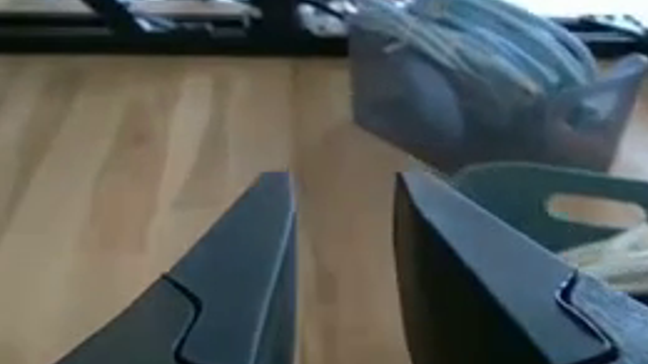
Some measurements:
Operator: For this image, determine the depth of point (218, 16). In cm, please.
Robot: 81.9
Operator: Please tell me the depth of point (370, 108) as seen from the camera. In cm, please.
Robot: 62.9
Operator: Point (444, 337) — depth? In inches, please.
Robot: 3.8
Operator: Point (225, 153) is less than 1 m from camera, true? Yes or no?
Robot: Yes
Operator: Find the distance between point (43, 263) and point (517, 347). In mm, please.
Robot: 429
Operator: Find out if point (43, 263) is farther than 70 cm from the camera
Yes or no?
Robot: No
